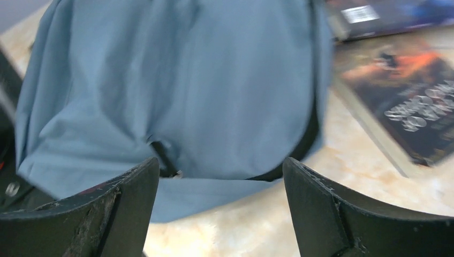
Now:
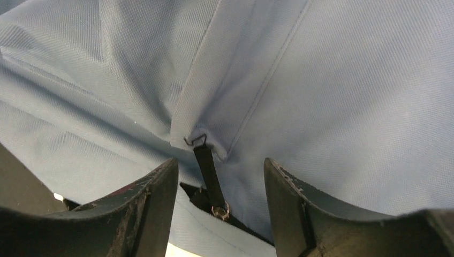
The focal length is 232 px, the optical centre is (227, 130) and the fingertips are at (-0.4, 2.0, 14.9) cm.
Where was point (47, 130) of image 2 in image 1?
[75, 173]
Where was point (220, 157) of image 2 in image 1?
[167, 146]
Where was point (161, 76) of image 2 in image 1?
[126, 116]
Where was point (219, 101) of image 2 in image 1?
[159, 120]
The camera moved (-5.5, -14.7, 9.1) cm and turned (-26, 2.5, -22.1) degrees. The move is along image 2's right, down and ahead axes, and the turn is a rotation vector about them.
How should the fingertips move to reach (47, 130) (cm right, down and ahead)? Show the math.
In image 1: (75, 173)
Lens distortion: small
With the camera's turn undone = (75, 173) rotated by (26, -2.5, 22.1) degrees = (63, -3)
Disparity in y = -3 - 130 = -133 px
Pixels from centre = -3 - 130 = -133 px
Depth = (focal length * move down - pixels from centre * move ahead) / disparity = (232 * (-14.7) - (-133) * 9.1) / (-133) = (-3410.4 - (-1210.3)) / (-133) = -2200.1 / (-133) = 16.5 cm
Right of the camera ≈ -13.0 cm
Down from the camera ≈ 0.1 cm
Offset = (right, down, depth) - fingertips = (-13.0, 0.1, 16.5) - (-0.4, 2.0, 14.9) = (-12.6, -1.9, 1.6) cm
Would the fingertips close on that exact spot? no
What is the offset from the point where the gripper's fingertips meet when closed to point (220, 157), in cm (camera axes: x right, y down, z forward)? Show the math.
In image 1: (167, 146)
Lens distortion: small
With the camera's turn undone = (167, 146) rotated by (26, -2.5, 22.1) degrees = (170, 8)
Disparity in y = 8 - 157 = -149 px
Pixels from centre = 8 - 130 = -122 px
Depth = (focal length * move down - pixels from centre * move ahead) / disparity = (232 * (-14.7) - (-122) * 9.1) / (-149) = (-3410.4 - (-1110.2)) / (-149) = -2300.2 / (-149) = 15.4 cm
Right of the camera = (x - centre x) * depth / focal length = (220 - 227) * 15.4 / 232 = -0.5 cm
Down from the camera = (y - centre y) * depth / focal length = (157 - 130) * 15.4 / 232 = 1.8 cm
Offset = (right, down, depth) - fingertips = (-0.5, 1.8, 15.4) - (-0.4, 2.0, 14.9) = (-0.1, -0.2, 0.5) cm
Would the fingertips close on that exact spot? yes
